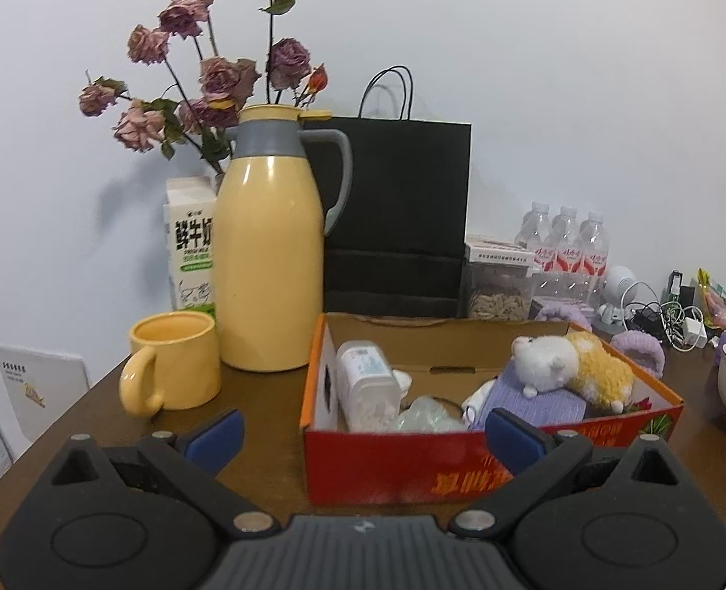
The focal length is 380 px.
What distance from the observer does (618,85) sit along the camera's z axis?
56.8cm

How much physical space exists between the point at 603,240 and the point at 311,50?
65.2 cm

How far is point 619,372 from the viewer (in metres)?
0.307

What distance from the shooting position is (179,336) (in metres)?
0.400

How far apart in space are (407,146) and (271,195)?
0.765ft

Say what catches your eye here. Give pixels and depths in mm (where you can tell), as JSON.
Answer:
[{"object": "brown table", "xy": [262, 436], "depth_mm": 319}, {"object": "clear plastic jar", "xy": [368, 385]}, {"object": "black paper bag", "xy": [399, 213], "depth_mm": 548}, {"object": "yellow thermos", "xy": [267, 253], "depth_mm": 408}, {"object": "purple cloth", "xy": [536, 401], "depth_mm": 324}, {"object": "red cardboard box", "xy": [393, 466], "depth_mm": 227}]

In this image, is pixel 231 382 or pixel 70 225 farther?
pixel 70 225

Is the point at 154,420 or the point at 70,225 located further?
the point at 70,225

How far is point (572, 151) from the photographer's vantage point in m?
0.615

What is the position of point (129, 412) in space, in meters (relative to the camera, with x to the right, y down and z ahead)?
(-0.211, 0.102, 0.283)

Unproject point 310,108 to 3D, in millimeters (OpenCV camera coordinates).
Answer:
(-92, -329, 605)

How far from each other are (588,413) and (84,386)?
102.5cm

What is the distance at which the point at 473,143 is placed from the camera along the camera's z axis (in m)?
0.620

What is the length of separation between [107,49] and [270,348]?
76.0cm

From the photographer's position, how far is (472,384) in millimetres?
432

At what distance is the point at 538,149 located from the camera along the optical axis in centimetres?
61.8

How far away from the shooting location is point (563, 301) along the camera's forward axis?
0.602 metres

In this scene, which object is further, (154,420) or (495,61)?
(495,61)
